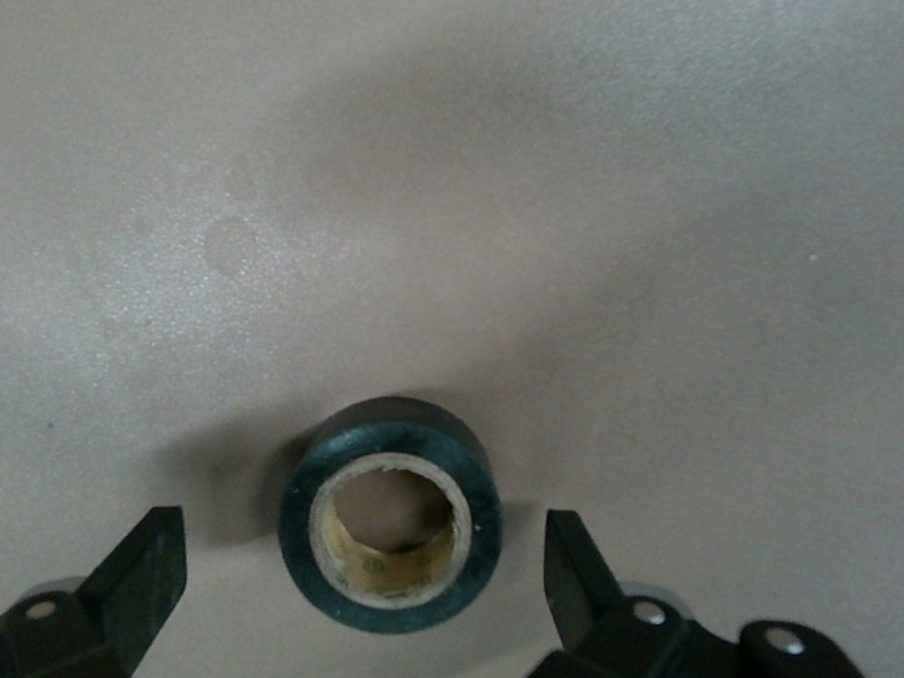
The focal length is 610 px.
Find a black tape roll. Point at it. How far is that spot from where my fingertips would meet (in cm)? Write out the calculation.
Where the fingertips would meet: pixel (364, 549), depth ≈ 16.4 cm
Black tape roll: pixel (378, 591), depth ≈ 14.3 cm
Forward = object depth − fingertip depth = 14.3 − 16.4 = -2.1 cm
Right of the fingertips ≈ 0.5 cm
Down from the fingertips ≈ 0.2 cm
Distance = √(forward² + right² + down²) = √((-2.1)² + 0.5² + 0.2²) = 2.2 cm
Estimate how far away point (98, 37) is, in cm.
13.5
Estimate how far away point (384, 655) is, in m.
0.16
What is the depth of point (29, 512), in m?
0.16
